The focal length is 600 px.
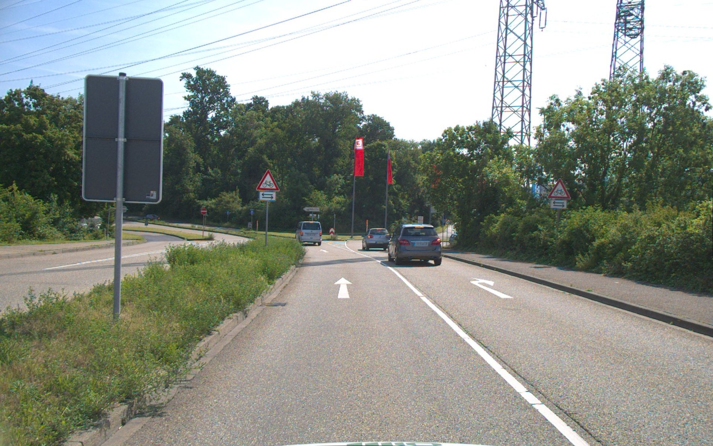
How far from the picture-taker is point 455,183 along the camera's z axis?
44.4m

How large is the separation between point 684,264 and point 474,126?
29.1m

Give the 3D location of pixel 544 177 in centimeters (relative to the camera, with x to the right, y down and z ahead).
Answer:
(918, -203, 3018)

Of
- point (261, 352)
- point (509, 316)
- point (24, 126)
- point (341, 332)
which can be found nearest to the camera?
point (261, 352)

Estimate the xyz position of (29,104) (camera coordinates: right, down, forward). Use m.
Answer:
(-23.19, -7.59, 41.84)

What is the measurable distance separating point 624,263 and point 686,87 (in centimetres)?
1350

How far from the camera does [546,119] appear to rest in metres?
29.4

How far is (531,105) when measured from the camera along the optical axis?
4587 centimetres

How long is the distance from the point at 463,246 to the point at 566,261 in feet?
58.9

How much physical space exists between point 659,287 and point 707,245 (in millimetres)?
1624

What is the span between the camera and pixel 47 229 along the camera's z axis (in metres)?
39.0

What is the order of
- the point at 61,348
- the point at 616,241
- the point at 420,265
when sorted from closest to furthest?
the point at 61,348 → the point at 616,241 → the point at 420,265

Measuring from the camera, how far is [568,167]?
2681 centimetres

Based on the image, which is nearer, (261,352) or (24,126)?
(261,352)

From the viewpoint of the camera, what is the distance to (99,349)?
5.94m

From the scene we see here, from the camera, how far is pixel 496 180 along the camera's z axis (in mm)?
35123

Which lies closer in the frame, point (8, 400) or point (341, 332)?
point (8, 400)

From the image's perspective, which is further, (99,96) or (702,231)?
(702,231)

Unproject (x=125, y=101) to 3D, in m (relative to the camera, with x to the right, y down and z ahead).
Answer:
(-2.62, -1.24, 6.65)

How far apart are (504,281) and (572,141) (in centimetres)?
1214

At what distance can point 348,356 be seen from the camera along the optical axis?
292 inches

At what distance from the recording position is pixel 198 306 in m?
9.35

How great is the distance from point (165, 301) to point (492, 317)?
5.52 meters
